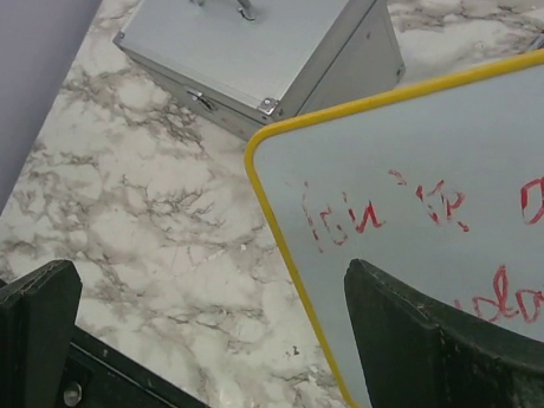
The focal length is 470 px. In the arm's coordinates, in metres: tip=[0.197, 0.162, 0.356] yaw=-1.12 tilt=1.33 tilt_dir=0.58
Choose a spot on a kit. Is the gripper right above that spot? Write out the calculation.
Kit: pixel (259, 31)
Spot straight below the gripper: (403, 366)
Error right in the picture ≈ -0.051 m
Error up in the picture ≈ 0.282 m
Picture right, in the arm's axes = (cos(yaw), sin(yaw)) = (cos(-1.12), sin(-1.12)) = (0.436, -0.900)
Picture up, in the arm's axes = (-sin(yaw), cos(yaw)) = (0.900, 0.436)
Move = error right * picture right + error up * picture up = -0.051 * (0.436, -0.900) + 0.282 * (0.900, 0.436) = (0.232, 0.169) m
Target = tip + move = (0.197, 0.162) + (0.232, 0.169) = (0.429, 0.331) m
Distance to move = sqrt(0.232^2 + 0.169^2) = 0.287 m
Lined up (within 0.02 m)? 0.287 >= 0.02, so no
